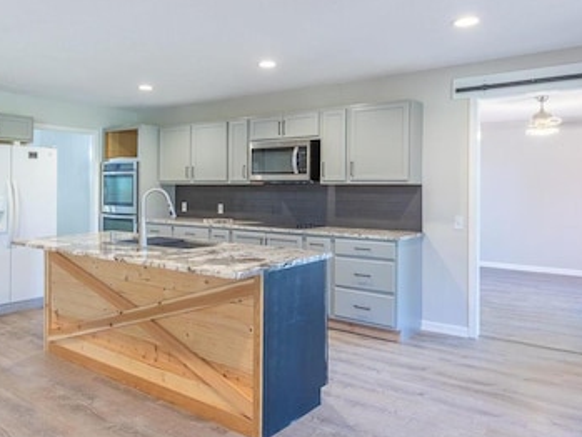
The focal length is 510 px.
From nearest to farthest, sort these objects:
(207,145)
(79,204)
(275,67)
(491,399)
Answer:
(491,399) < (275,67) < (207,145) < (79,204)

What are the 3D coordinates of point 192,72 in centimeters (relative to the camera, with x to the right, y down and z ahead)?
(-96, -142, 475)

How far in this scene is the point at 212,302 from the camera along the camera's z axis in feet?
9.94

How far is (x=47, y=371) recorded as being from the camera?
3677 mm

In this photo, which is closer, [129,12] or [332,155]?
[129,12]

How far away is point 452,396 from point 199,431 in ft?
5.51

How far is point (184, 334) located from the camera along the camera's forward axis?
3.20 metres

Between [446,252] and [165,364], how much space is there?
2811mm

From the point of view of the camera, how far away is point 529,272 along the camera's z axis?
28.1 ft

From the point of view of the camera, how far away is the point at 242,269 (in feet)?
8.59

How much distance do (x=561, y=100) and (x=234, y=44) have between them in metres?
4.90

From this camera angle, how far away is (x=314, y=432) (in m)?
2.93

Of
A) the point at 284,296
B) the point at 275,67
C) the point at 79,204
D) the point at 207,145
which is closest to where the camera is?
the point at 284,296

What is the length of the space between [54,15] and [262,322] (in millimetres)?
2355

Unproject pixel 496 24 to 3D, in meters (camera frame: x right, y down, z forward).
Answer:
(1.38, -1.32, 3.49)

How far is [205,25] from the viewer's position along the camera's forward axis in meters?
3.36

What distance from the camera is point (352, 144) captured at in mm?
5088

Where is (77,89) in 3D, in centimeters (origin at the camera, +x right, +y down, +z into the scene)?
(-243, -147, 544)

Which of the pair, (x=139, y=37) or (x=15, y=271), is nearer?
(x=139, y=37)

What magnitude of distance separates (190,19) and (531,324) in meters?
4.38

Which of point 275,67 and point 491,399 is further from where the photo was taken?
point 275,67

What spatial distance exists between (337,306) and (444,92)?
224cm

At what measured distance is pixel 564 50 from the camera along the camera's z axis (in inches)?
166
